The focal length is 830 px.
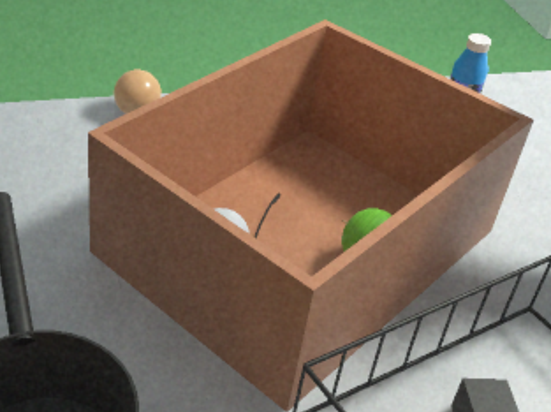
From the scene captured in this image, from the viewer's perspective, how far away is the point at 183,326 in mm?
882

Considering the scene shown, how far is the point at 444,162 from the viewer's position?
1.06 metres

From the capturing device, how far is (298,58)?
107.3 cm

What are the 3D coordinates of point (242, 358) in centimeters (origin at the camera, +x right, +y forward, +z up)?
(-3.4, 83.3, -15.1)

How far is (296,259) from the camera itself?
0.98 metres

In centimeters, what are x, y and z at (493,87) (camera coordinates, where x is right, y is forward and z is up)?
(34.5, 135.4, 19.0)

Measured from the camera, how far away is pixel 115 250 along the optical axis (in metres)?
0.91

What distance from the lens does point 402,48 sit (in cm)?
280.9

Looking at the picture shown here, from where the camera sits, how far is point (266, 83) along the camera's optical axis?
104.4 cm

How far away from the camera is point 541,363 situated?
3.004 feet

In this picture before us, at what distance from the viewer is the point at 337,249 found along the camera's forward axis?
3.305ft

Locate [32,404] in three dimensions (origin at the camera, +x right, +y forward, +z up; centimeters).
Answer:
(-23.1, 78.1, -18.9)
